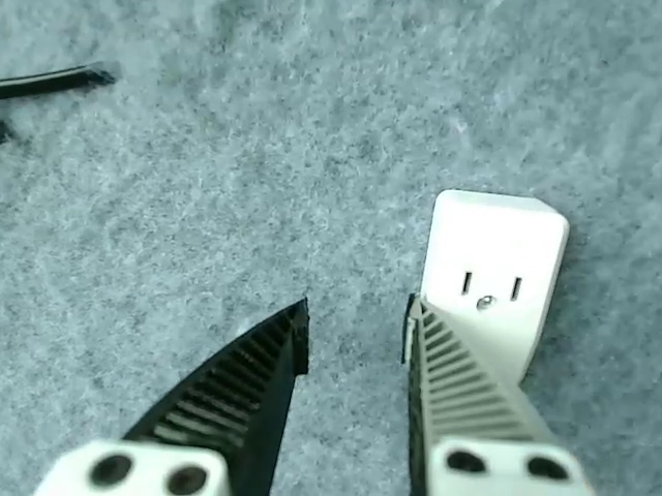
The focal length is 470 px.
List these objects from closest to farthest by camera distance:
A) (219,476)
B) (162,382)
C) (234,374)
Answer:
1. (219,476)
2. (234,374)
3. (162,382)

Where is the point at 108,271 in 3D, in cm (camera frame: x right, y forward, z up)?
(-6.9, 14.6, -0.7)

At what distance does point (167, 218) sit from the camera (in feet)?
0.457

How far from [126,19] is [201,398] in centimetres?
9.9

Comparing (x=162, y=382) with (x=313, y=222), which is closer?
(x=313, y=222)

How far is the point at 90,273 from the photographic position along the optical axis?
0.147 metres

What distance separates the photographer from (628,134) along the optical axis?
119 millimetres

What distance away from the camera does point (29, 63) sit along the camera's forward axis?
12.9cm

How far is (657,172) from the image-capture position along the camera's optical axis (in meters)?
0.121

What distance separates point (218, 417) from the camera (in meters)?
0.087

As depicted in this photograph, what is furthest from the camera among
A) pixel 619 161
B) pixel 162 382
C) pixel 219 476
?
pixel 162 382

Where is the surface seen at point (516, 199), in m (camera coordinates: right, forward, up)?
(0.049, 0.124, 0.013)

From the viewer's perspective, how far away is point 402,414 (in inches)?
5.97

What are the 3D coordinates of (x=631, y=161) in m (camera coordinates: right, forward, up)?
(0.078, 0.121, 0.022)

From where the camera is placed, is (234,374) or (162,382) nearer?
(234,374)

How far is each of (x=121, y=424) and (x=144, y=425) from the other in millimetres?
95

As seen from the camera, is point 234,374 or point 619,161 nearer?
point 234,374

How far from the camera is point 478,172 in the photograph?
0.126 metres

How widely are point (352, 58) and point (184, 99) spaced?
0.154 feet

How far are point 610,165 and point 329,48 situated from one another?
0.079m

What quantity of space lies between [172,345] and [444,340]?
0.294 feet

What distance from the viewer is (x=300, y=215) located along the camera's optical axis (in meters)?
0.135

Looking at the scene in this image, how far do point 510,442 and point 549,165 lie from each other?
0.076m
